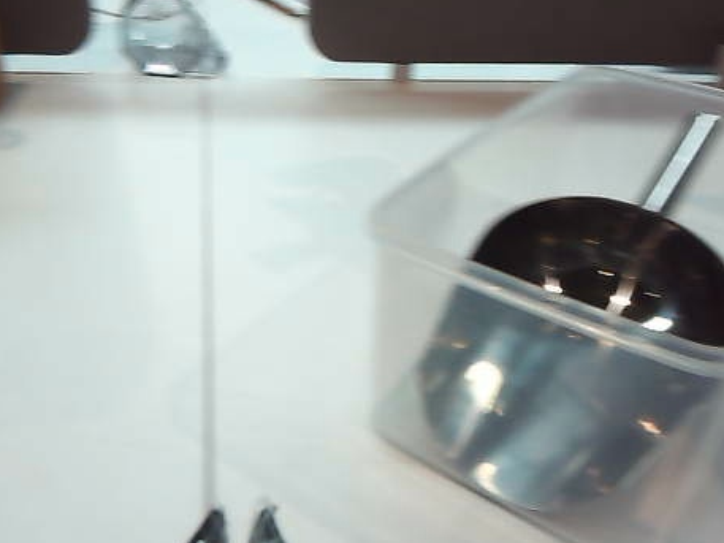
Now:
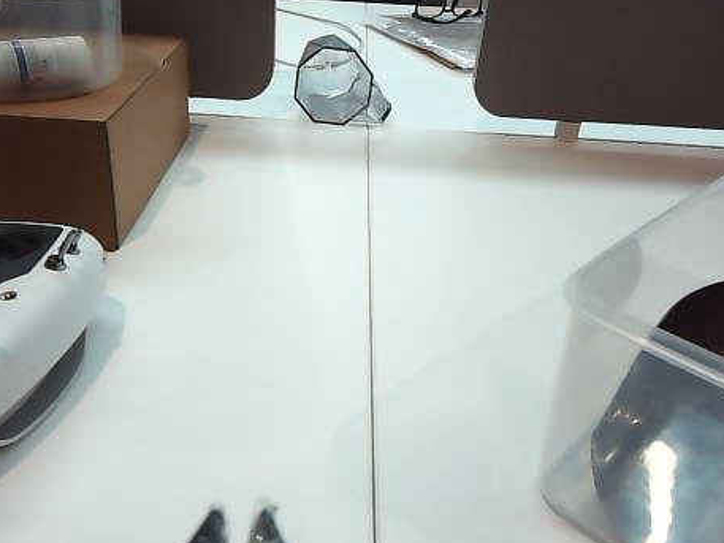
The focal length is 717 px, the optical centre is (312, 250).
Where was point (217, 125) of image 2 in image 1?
[39, 84]
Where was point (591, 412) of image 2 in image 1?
[412, 342]
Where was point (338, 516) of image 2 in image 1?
[172, 479]
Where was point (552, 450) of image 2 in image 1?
[382, 383]
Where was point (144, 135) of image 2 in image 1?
out of view
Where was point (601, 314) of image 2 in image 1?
[408, 244]
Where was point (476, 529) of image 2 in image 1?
[313, 471]
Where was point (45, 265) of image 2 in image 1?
out of view
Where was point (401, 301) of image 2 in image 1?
[239, 253]
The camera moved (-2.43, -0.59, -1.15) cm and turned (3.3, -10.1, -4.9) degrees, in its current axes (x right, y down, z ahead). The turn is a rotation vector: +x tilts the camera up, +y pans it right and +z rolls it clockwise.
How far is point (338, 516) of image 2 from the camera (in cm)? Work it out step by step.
Match in image 1: (172, 479)
Lens distortion: small
Without the rotation = (172, 479) rotated by (-3.3, 10.1, 4.9) degrees = (278, 513)
Disparity in x = 278 - 338 = -60 px
Pixels from centre = 278 - 312 = -34 px
Depth = (focal length * move right - pixels from centre * move ahead) / disparity = (717 * (-2.43) - (-34) * (-1.15)) / (-60) = (-1742.31 - 39.1) / (-60) = -1781.41 / (-60) = 29.7 cm
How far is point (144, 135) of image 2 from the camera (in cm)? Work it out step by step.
Match in image 1: out of view, so can't triangulate
Depth: about 54.9 cm
